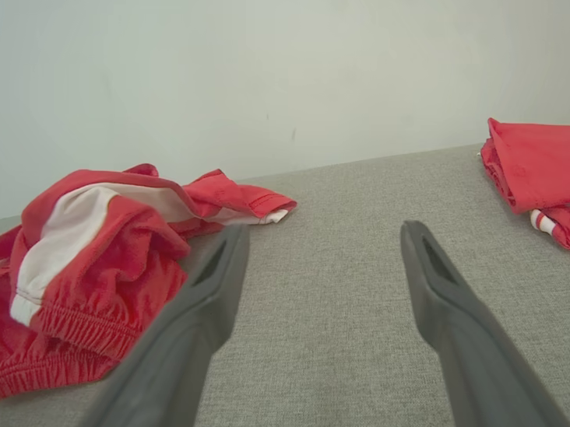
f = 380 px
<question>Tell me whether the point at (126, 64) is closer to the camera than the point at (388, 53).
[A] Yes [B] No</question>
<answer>B</answer>
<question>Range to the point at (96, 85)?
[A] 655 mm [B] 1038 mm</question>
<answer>A</answer>
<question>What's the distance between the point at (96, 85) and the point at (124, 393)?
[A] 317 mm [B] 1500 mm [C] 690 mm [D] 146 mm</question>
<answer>C</answer>
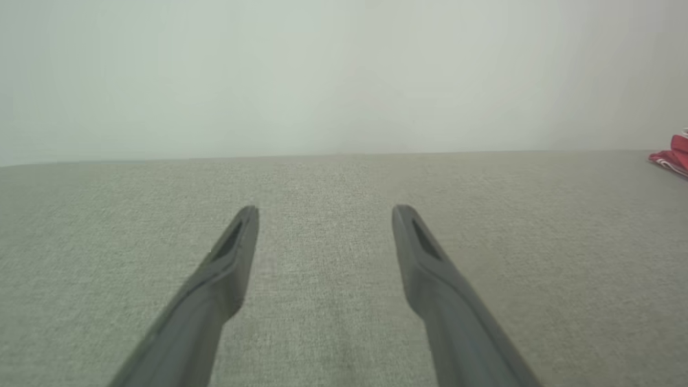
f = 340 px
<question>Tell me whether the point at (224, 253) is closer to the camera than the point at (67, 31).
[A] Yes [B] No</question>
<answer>A</answer>
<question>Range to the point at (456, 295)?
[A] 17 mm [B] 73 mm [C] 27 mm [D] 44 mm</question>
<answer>B</answer>
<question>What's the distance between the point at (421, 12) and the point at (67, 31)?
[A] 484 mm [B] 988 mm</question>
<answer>A</answer>
